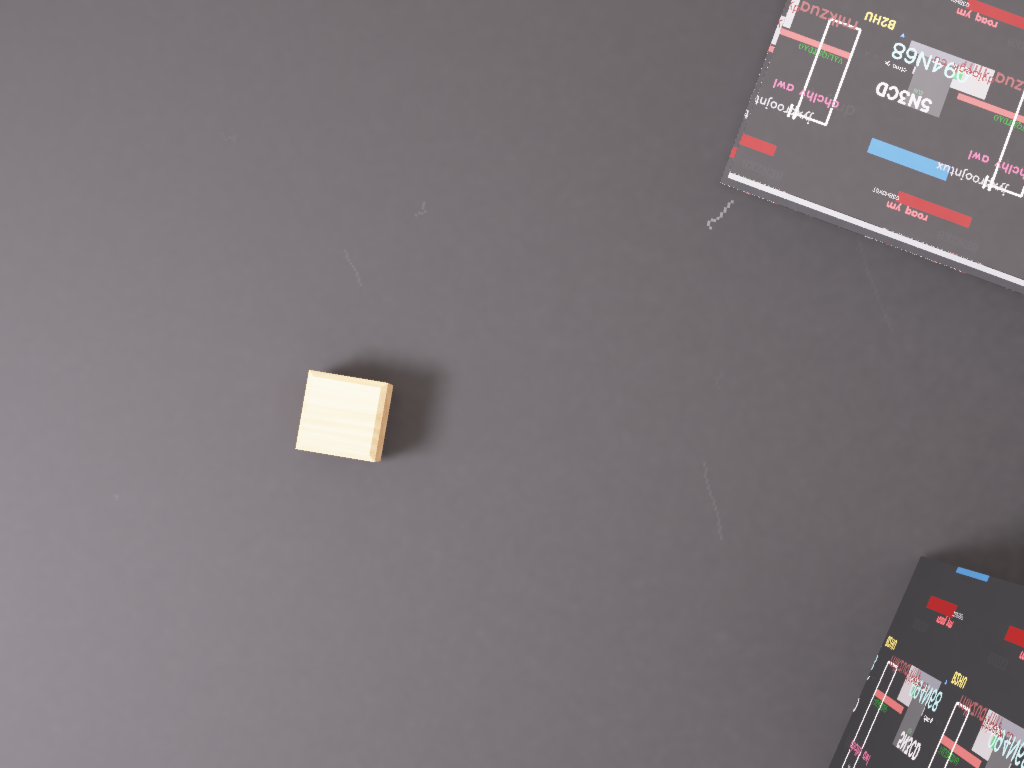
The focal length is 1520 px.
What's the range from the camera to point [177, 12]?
40.7 centimetres
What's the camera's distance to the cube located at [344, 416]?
38.3 centimetres
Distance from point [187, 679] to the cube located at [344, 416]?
8.4 centimetres
